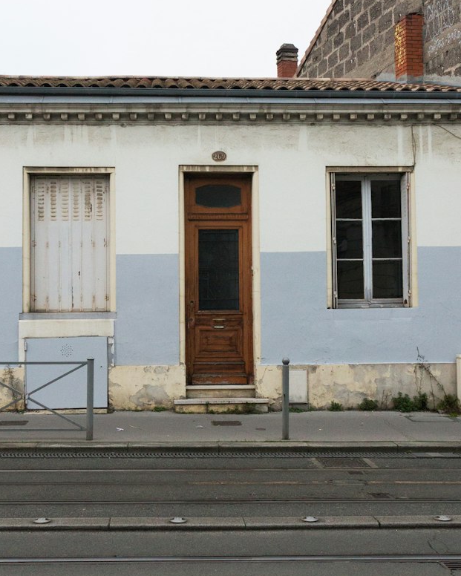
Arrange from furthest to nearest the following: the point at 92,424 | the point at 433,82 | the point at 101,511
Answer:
the point at 433,82, the point at 92,424, the point at 101,511

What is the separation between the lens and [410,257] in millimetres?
13102

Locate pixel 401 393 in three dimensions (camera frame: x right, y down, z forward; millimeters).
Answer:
(2535, 1563, 12885)

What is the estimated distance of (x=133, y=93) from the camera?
12.3 meters

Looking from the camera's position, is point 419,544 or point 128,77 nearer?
point 419,544

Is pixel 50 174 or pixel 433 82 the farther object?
pixel 433 82

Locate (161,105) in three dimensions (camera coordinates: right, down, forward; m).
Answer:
(-1.01, -2.68, 12.33)

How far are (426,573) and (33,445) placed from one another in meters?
5.60

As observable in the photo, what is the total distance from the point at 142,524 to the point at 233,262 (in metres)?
6.39

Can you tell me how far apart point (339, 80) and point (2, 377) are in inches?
318

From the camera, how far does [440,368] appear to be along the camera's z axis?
12942mm

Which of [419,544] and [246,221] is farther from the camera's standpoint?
[246,221]

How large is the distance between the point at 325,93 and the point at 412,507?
6.79 metres

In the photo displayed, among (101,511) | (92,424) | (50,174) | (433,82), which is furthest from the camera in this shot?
(433,82)

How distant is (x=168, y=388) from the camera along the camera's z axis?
41.3ft

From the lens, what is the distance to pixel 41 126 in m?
12.3

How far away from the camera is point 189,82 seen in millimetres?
13430

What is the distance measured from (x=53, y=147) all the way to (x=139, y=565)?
7.65m

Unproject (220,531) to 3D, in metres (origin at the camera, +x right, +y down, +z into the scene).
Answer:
(-0.09, 1.98, 7.10)

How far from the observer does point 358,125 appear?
12.8m

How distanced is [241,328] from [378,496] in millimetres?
5161

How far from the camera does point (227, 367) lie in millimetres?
13012

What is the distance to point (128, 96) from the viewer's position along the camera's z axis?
12365mm
